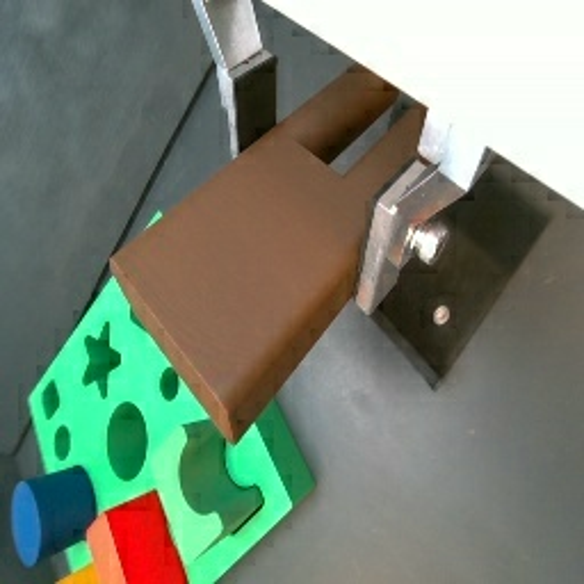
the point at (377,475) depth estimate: 11 in.
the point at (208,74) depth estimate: 15 in.
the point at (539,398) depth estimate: 9 in.
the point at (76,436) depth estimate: 14 in.
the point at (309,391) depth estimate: 12 in.
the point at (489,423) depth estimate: 10 in.
